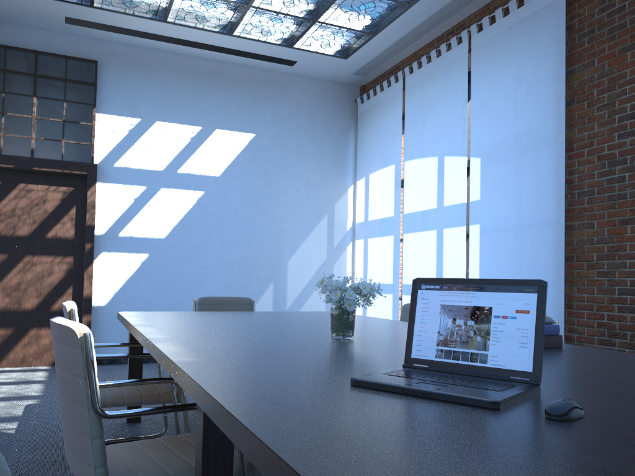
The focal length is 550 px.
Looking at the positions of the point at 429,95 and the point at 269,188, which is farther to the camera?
the point at 269,188

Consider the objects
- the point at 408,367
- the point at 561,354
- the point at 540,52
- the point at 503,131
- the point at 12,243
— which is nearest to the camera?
the point at 408,367

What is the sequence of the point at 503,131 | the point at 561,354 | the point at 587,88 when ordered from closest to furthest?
1. the point at 561,354
2. the point at 587,88
3. the point at 503,131

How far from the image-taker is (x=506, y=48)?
528cm

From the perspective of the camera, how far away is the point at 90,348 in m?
1.71

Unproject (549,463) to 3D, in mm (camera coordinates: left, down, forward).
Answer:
(-345, 303, 818)

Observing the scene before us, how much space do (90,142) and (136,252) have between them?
1.44 m

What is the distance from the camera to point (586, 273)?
4441 millimetres

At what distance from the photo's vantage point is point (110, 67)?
6.82m

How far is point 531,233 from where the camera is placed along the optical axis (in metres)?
4.90

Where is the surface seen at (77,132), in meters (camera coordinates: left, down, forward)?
(2.89, -1.53, 6.60)

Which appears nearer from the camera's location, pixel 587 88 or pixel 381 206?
pixel 587 88

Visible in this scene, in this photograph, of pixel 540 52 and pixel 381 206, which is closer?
pixel 540 52

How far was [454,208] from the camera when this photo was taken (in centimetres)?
591

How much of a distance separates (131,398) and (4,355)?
13.5 feet

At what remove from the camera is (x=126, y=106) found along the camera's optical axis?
6.88 metres

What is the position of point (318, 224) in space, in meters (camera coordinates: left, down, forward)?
(-0.01, -0.51, 7.89)

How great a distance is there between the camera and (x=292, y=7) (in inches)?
232

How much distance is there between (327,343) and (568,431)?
4.59 feet

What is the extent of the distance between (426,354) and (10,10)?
6.58m

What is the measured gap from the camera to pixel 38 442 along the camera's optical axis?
11.6ft

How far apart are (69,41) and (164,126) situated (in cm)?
145

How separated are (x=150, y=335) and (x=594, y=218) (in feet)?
11.8
